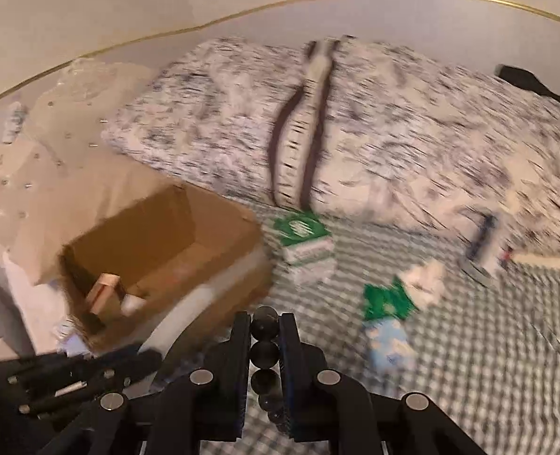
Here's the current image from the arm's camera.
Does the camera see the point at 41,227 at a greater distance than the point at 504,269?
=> yes
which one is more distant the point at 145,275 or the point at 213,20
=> the point at 213,20
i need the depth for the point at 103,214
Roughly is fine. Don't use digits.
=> sixty-three centimetres
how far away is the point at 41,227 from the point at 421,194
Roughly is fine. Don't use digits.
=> eighty-five centimetres
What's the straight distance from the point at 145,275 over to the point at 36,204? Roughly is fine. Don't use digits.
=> eighty-six centimetres
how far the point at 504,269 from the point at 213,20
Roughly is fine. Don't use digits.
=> one hundred eighty-one centimetres
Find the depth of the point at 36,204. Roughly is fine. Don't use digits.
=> eighty-nine centimetres
